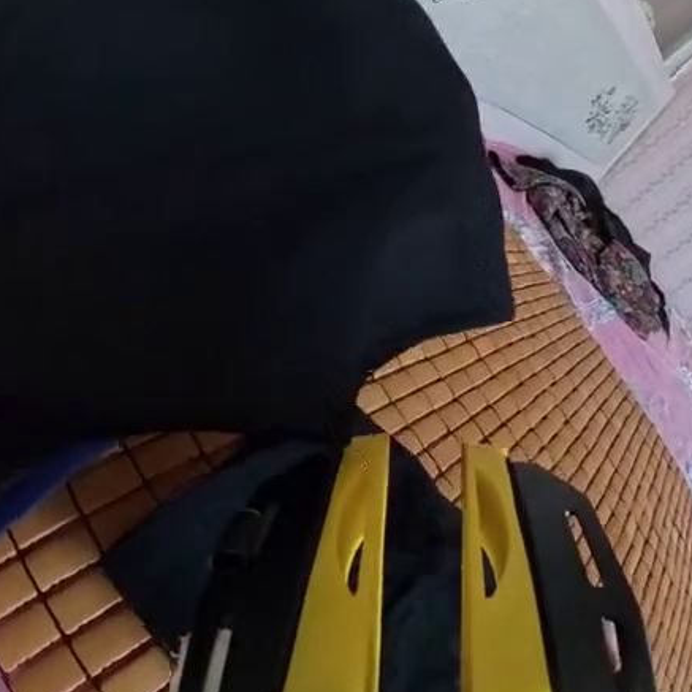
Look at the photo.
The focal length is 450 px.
Question: What's the distance to point (x=669, y=583) from the camera position?
A. 11.2 in
B. 17.0 in
Answer: B

Question: What's the distance to point (x=613, y=151) from the camera position?
A. 93.2 in
B. 59.8 in
C. 145.1 in
Answer: B

Question: What's the distance to point (x=531, y=640) from the camera position?
A. 0.8 in
B. 1.4 in
C. 0.5 in
D. 2.3 in
Answer: D

